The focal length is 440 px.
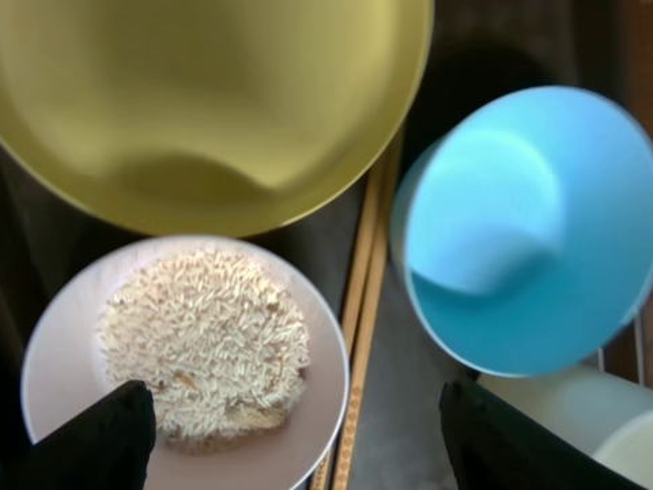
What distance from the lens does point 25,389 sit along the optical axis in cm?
14.6

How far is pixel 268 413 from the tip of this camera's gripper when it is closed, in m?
0.120

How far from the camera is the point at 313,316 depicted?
0.190m

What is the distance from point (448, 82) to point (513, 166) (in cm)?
5.4

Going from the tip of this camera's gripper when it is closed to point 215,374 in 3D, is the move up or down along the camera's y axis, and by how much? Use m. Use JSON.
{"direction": "down", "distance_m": 0.025}

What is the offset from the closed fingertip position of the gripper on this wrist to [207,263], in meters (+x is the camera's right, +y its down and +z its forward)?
(-0.043, -0.026, 0.090)

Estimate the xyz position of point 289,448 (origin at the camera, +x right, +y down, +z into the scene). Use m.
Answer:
(-0.017, 0.092, 0.198)

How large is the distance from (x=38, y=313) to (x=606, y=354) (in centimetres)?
29.8

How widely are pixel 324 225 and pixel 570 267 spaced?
12.6 cm

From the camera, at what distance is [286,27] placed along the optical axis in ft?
0.632

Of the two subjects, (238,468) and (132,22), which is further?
(238,468)

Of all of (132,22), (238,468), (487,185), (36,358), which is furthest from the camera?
(487,185)

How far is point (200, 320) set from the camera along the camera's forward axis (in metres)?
0.192

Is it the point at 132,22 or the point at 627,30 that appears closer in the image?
the point at 132,22

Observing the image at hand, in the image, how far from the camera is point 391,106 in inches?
7.60

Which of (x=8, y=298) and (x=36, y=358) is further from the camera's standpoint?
(x=8, y=298)

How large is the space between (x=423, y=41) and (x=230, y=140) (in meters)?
0.092

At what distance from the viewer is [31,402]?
0.489 feet

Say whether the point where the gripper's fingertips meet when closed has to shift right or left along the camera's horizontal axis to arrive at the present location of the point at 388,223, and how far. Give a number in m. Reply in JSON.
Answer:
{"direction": "right", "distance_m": 0.037}

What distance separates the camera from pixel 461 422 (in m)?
0.088

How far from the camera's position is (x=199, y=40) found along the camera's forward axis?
185 mm

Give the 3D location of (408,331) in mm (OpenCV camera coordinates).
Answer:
(42, 45, 234)

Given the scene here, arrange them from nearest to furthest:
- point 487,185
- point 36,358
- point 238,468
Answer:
point 36,358 < point 238,468 < point 487,185

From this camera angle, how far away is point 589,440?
0.554 ft

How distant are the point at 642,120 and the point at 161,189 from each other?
0.250 meters

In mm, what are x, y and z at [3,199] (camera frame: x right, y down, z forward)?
(-137, -19, 176)

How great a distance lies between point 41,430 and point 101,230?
0.082 metres
